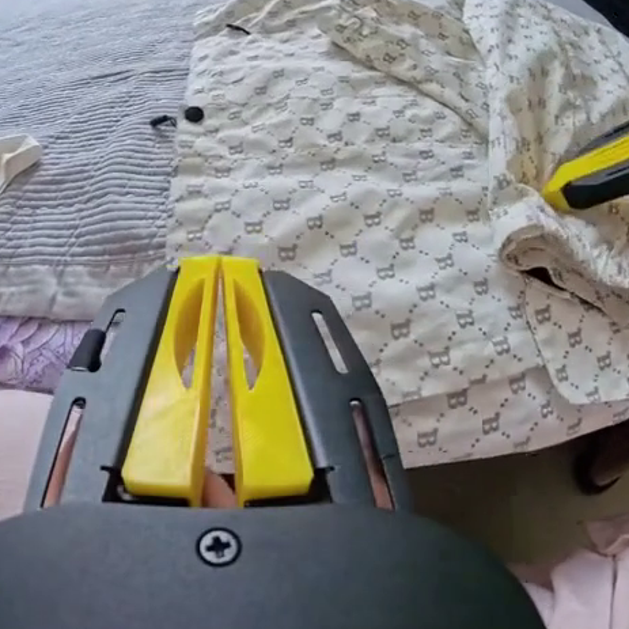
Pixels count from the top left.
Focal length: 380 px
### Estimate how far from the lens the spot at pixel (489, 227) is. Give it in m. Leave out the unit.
0.271

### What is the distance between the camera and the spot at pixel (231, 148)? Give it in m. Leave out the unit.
0.283

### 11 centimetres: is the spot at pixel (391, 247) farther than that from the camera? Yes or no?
yes

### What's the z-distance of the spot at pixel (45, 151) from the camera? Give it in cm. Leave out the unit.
29.9

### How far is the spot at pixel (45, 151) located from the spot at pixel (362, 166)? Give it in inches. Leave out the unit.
12.4

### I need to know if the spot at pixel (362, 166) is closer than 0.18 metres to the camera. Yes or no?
no

